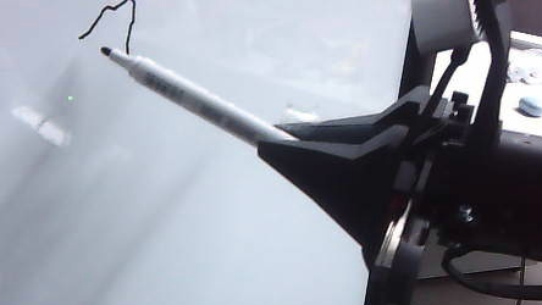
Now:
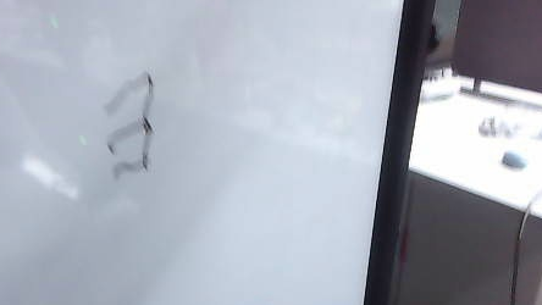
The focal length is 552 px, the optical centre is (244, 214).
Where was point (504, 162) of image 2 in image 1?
[520, 110]
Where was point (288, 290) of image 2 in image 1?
[292, 248]
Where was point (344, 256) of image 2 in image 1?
hidden
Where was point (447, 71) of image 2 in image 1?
hidden
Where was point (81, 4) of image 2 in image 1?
out of view
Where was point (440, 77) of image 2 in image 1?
hidden
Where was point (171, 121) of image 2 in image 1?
[160, 61]
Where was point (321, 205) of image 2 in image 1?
hidden
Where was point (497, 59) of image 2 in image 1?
out of view
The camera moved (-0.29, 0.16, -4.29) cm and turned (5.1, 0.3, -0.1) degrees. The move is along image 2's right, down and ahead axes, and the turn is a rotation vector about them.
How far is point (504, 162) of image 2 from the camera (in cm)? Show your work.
Same point in image 1: (520, 110)
Lens distortion: small
Corrected for the turn = (520, 110) rotated by (-5.1, -0.3, 0.1) degrees = (513, 161)
Parallax in x = 513 − 504 = 9 px, too small to triangulate
Estimated depth ≈ 122.5 cm
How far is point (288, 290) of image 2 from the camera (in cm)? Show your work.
Same point in image 1: (292, 248)
Lens distortion: small
Corrected for the turn = (292, 248) rotated by (-5.1, -0.3, 0.1) degrees = (289, 298)
Parallax in y = 298 − 290 = 8 px, too small to triangulate
Estimated depth ≈ 61.6 cm
